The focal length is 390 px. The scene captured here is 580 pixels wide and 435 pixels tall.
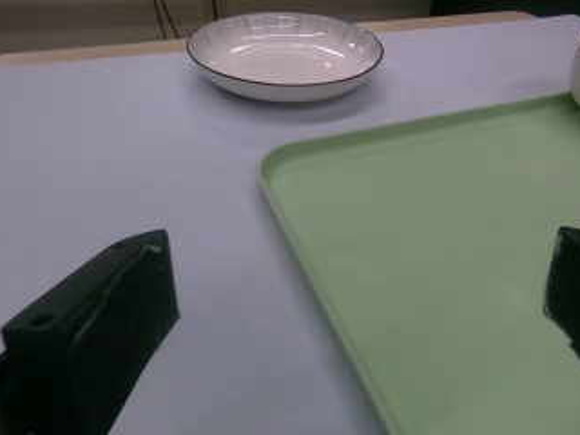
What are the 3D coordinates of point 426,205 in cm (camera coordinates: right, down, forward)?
(8.8, -0.8, 24.7)

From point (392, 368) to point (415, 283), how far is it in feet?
0.167

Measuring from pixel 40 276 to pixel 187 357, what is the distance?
93mm

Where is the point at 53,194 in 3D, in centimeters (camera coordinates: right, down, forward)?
(-14.6, -1.4, 25.6)

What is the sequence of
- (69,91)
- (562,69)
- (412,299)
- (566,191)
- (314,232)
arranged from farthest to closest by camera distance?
(562,69)
(69,91)
(566,191)
(314,232)
(412,299)

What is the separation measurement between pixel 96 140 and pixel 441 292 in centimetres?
26.1

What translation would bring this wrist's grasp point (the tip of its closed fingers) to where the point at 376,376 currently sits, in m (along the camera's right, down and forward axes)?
(0.019, 0.061, 0.055)

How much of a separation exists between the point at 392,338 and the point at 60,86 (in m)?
0.352

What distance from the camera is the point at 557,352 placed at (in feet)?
0.576

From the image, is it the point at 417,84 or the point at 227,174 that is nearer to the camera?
the point at 227,174

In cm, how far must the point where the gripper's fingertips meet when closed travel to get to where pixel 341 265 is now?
10.1

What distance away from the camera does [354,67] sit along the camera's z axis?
37.9 centimetres

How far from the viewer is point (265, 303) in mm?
198

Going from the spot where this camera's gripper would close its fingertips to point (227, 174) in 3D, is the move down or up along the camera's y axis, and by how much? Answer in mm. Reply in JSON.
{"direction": "up", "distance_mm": 37}

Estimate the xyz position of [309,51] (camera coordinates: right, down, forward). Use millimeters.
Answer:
(21, -175, 415)

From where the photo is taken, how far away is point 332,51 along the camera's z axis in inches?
16.07

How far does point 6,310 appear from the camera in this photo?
0.195 metres

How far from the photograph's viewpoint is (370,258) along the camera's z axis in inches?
8.48

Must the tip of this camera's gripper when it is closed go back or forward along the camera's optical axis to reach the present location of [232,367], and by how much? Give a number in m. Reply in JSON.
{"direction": "forward", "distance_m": 0.062}

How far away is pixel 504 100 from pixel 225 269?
0.319 meters

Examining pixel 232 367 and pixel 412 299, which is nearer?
pixel 232 367

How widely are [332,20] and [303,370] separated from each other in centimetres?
37.4

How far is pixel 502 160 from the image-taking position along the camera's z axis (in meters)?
0.285

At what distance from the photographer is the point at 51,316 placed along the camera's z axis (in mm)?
59

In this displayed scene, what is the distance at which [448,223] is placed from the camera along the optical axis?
0.774 ft

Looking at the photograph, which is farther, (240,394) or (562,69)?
(562,69)

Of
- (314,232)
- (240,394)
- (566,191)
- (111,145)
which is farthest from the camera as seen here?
(111,145)
